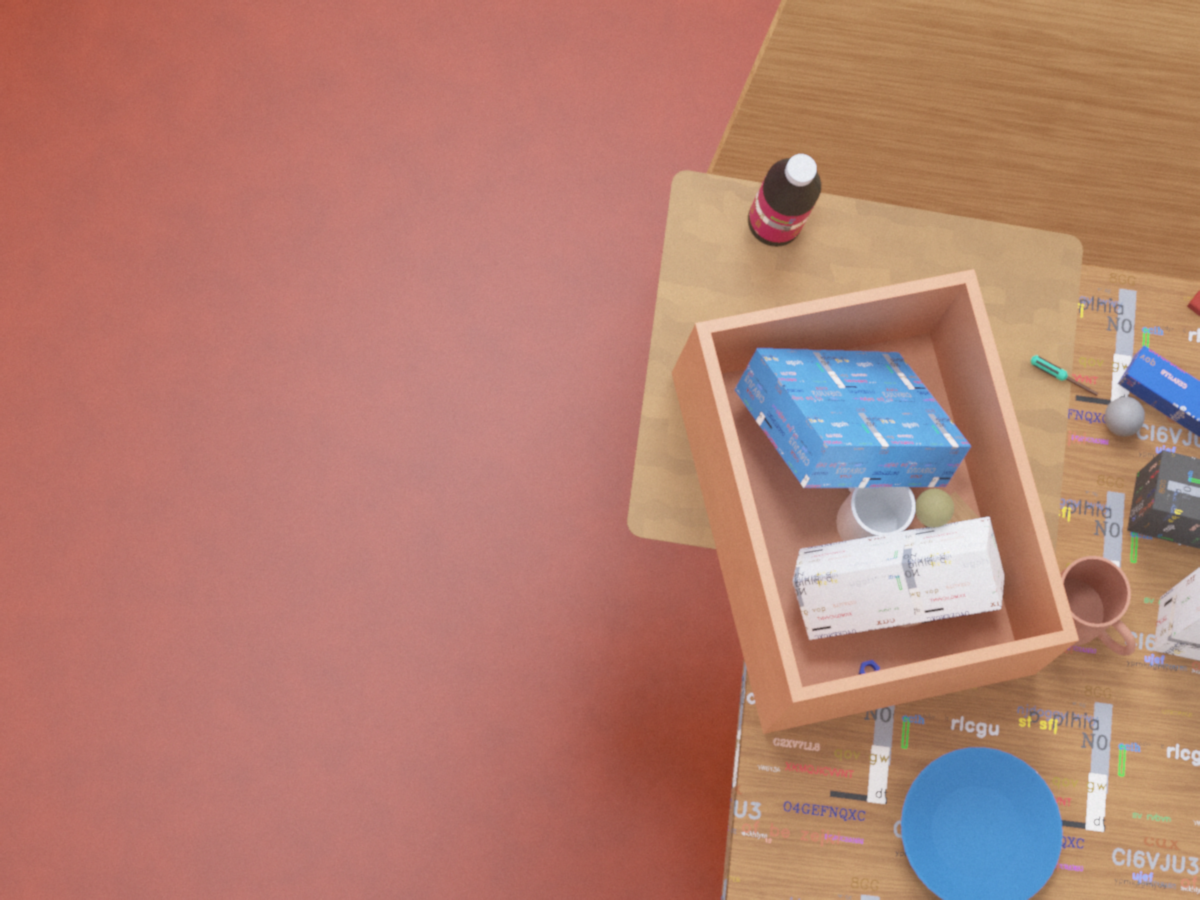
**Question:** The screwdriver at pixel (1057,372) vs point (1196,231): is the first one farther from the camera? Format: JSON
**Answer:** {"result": false}

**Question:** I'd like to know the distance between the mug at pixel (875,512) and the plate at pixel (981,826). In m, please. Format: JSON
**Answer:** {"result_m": 0.35}

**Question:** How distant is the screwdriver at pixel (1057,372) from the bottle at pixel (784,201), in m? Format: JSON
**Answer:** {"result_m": 0.36}

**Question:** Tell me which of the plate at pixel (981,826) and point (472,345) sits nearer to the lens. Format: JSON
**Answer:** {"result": "plate at pixel (981,826)"}

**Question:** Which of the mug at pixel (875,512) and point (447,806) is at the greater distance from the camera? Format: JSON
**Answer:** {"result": "point (447,806)"}

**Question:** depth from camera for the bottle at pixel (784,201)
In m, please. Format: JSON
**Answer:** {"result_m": 3.21}

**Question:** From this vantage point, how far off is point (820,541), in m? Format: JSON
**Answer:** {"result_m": 3.23}

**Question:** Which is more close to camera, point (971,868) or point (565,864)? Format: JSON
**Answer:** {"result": "point (971,868)"}

